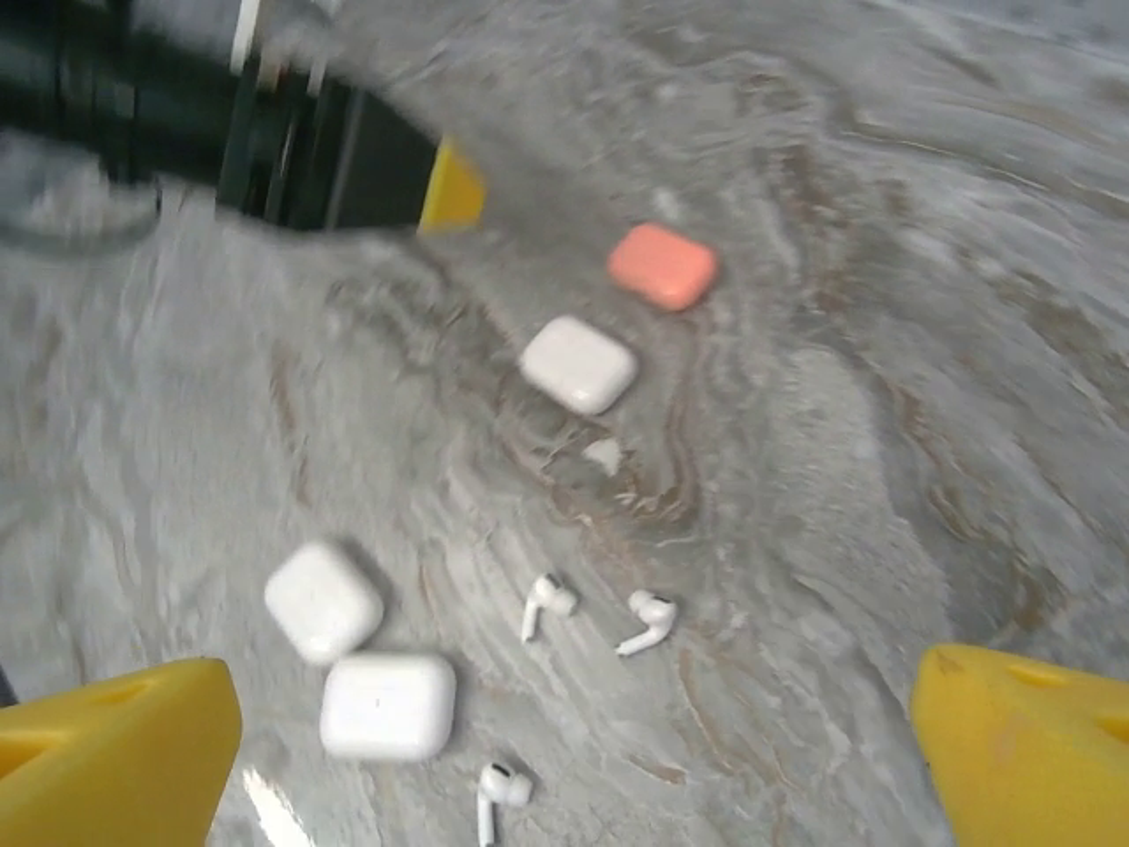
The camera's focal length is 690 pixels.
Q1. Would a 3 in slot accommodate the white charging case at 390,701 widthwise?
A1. yes

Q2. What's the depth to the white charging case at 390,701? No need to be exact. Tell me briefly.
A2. The distance between the lens and the white charging case at 390,701 is 0.30 m.

